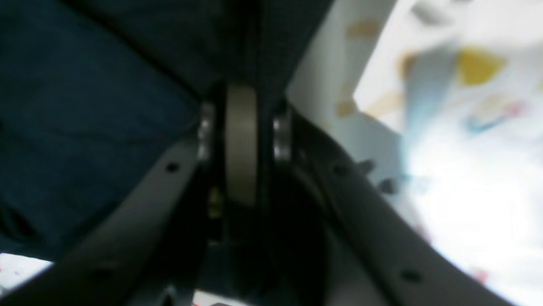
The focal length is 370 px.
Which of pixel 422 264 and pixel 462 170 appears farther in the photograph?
pixel 462 170

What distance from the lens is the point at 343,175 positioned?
0.272 ft

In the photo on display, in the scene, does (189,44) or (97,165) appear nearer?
(189,44)

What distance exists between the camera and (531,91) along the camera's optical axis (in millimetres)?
117

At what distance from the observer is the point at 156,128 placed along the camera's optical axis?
6.19 inches

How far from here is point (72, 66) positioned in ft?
0.52

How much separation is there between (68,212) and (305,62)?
0.479ft

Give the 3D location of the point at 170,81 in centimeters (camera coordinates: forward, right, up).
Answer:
(14.6, -4.1, 2.8)

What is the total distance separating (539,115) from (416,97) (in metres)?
0.04

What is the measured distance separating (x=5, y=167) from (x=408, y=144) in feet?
0.67

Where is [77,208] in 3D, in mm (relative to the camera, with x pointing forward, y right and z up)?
(190, -101, -29)

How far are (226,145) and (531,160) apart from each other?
0.10m

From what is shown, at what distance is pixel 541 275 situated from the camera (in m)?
0.14

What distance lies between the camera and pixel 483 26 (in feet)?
0.37

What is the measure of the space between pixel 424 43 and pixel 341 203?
7.4 cm

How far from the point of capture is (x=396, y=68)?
128 mm

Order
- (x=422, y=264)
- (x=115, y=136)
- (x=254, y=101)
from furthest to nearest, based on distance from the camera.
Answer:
(x=115, y=136)
(x=254, y=101)
(x=422, y=264)

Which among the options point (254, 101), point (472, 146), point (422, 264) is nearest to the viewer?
point (422, 264)

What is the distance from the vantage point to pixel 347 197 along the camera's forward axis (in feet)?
0.25

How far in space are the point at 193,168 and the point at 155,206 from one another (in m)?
0.01

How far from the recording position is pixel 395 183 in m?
0.14

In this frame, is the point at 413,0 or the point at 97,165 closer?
the point at 413,0

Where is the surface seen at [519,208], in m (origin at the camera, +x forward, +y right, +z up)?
(0.133, 0.086, -0.019)
